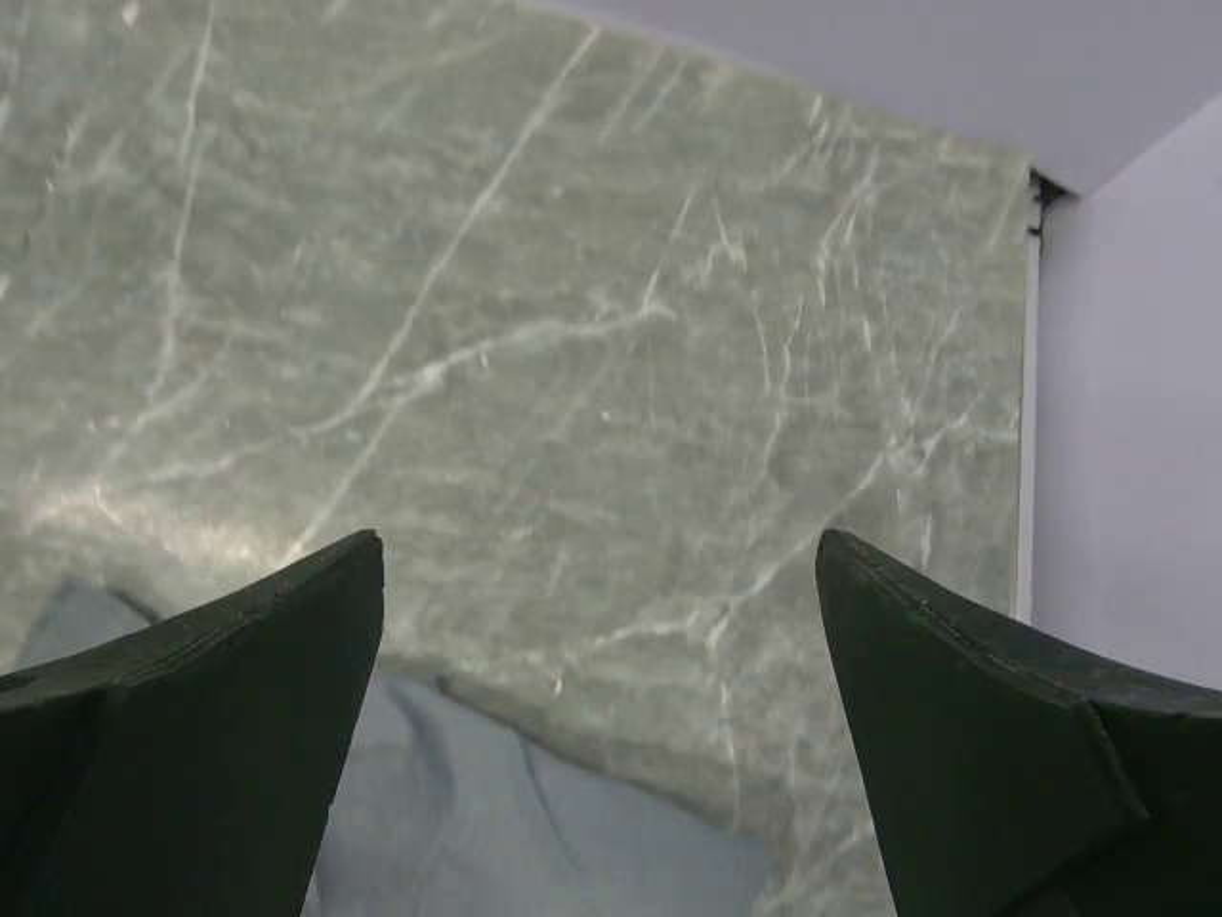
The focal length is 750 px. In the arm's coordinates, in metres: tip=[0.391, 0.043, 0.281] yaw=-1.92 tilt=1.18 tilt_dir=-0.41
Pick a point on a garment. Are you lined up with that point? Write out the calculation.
Garment: pixel (461, 820)
Where the gripper would land if lowered straight down: (542, 636)
Error right in the image ≈ -0.037 m
Error up in the image ≈ -0.090 m
Image right, in the arm's axes = (cos(yaw), sin(yaw)) = (cos(-1.92), sin(-1.92)) = (-0.342, -0.940)
Image up, in the arm's axes = (-sin(yaw), cos(yaw)) = (0.940, -0.342)
Move = error right * image right + error up * image up = -0.037 * (-0.342, -0.940) + (-0.090) * (0.940, -0.342) = (-0.072, 0.066) m
Goal = tip + move = (0.391, 0.043) + (-0.072, 0.066) = (0.319, 0.109) m
Length of the move = sqrt((-0.072)^2 + 0.066^2) = 0.098 m
Lined up (within 0.02 m)? 0.098 >= 0.02, so no
